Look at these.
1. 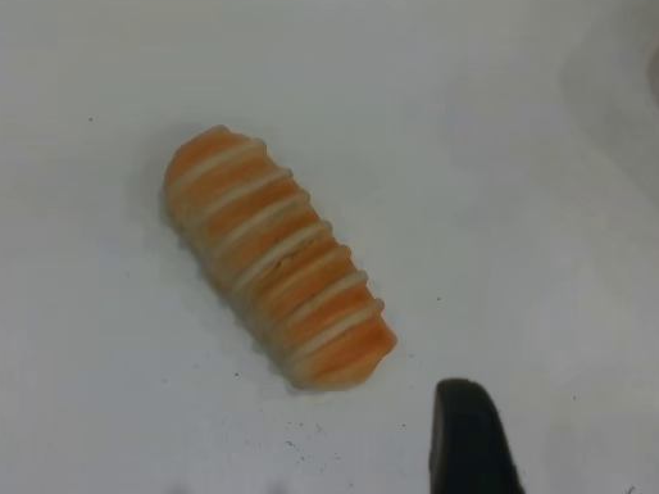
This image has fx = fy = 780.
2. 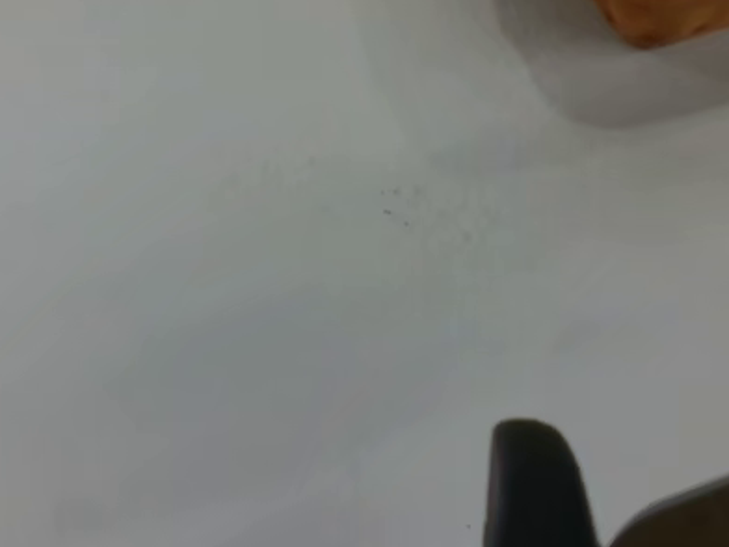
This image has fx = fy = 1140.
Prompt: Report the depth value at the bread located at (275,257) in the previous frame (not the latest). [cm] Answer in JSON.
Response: {"value_cm": 30.4}

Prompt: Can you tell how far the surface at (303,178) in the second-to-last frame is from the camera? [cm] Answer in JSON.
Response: {"value_cm": 36.5}

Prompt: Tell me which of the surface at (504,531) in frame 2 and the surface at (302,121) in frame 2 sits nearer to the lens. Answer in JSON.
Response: {"value": "surface at (504,531) in frame 2"}

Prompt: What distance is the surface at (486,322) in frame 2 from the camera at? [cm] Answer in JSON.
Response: {"value_cm": 40.6}

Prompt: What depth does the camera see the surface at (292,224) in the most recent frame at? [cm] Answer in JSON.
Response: {"value_cm": 42.9}

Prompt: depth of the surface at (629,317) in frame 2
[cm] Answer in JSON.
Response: {"value_cm": 40.5}

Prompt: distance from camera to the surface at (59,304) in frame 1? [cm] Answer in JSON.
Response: {"value_cm": 31.9}

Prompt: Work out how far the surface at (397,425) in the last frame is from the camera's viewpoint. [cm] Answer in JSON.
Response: {"value_cm": 38.8}

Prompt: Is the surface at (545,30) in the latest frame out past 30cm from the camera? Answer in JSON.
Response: {"value": true}

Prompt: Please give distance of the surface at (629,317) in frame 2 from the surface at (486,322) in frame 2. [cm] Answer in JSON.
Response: {"value_cm": 5.0}

